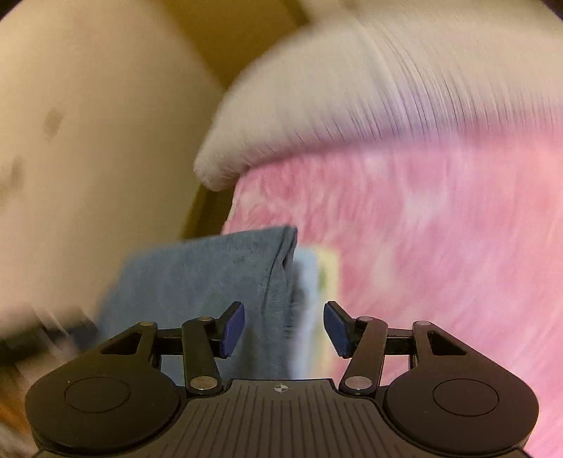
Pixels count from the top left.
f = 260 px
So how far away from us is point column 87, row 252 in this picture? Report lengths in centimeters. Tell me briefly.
The depth is 96.5 centimetres.
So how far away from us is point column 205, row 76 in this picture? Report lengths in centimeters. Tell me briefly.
The depth is 183.9 centimetres.
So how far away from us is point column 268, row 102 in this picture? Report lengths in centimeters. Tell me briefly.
The depth is 52.8 centimetres.
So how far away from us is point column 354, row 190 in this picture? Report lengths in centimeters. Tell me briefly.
The depth is 45.5 centimetres.
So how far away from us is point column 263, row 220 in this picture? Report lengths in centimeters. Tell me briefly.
The depth is 50.6 centimetres.
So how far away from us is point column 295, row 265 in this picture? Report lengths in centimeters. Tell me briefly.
The depth is 28.6 centimetres.
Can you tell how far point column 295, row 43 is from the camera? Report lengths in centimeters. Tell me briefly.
62.5 centimetres from the camera.
